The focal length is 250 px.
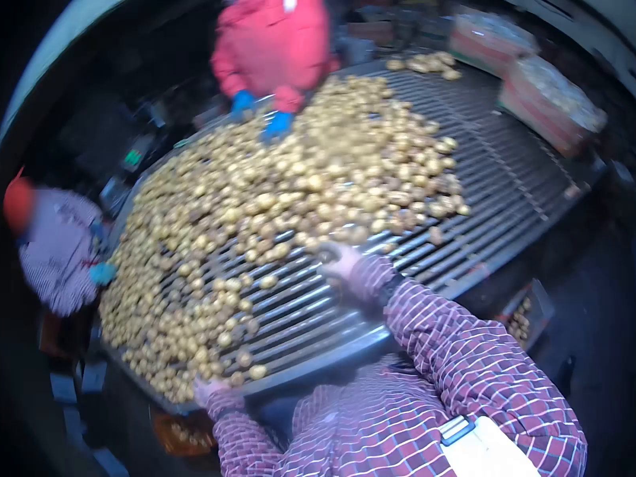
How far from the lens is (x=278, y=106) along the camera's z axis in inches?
33.48

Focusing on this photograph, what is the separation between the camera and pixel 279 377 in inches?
19.75

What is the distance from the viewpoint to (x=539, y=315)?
0.675 metres

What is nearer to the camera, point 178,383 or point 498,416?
point 498,416

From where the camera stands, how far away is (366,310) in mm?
563

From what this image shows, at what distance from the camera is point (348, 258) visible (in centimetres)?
48.5

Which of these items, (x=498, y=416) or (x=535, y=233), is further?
(x=535, y=233)

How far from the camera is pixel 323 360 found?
499 millimetres

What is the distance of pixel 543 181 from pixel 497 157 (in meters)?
0.223

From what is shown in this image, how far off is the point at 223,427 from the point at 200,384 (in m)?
0.173

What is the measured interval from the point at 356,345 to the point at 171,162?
0.964 m

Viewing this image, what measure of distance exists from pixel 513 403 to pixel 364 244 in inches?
19.88

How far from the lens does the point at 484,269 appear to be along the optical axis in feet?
1.599

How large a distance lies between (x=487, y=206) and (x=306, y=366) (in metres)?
0.661

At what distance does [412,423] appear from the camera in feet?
0.528

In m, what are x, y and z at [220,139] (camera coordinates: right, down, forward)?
(-0.400, -0.391, 0.871)

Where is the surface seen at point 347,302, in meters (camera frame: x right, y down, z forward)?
(0.070, 0.155, 0.575)

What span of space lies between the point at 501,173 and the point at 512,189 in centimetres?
7.1

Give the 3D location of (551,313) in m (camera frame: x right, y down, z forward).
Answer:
(0.996, 0.327, 0.661)

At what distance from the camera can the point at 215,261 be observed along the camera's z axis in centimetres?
70.8
